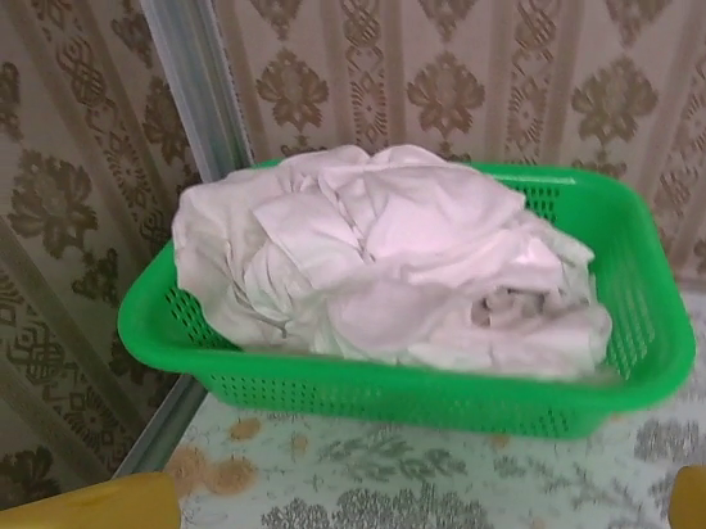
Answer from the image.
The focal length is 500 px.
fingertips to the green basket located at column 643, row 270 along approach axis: 26.5 cm
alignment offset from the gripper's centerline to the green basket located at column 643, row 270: right: 16.1 cm and down: 5.9 cm
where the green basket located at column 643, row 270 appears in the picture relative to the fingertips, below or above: above
